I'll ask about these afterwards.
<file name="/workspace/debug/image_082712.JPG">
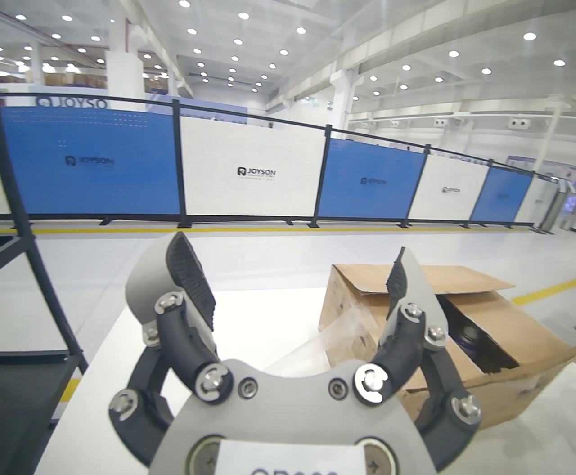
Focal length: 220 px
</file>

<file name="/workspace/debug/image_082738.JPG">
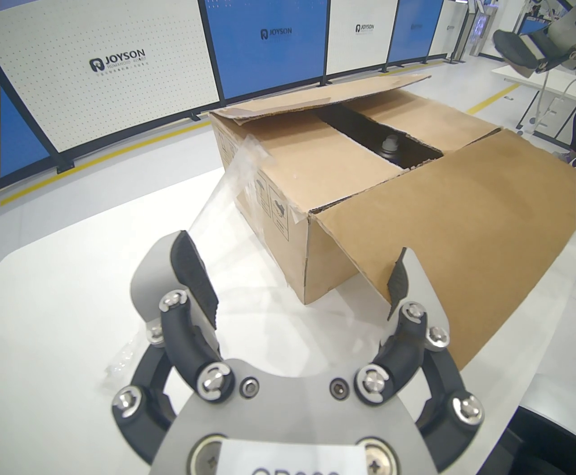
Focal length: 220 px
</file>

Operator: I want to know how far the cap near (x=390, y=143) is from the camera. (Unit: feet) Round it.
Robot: 1ft.
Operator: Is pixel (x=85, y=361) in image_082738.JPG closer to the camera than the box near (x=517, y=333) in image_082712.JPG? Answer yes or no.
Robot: Yes.
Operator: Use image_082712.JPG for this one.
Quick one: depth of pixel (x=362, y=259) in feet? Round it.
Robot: 7ft.
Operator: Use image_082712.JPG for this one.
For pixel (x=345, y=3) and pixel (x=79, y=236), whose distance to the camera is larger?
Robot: Pixel (x=345, y=3).
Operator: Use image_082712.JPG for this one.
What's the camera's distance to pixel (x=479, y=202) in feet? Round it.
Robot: 11ft.
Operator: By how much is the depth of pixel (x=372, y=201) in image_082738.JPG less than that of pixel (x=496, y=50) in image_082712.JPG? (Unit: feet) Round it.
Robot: 19ft.
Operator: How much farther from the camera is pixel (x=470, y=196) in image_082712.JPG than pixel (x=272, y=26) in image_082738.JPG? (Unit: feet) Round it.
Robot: 4ft.
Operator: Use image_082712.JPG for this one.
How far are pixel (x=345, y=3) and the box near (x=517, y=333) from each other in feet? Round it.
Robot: 30ft.
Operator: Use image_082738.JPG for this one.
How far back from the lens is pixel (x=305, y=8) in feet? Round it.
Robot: 7ft.
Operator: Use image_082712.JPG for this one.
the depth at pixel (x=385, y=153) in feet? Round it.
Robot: 9ft.
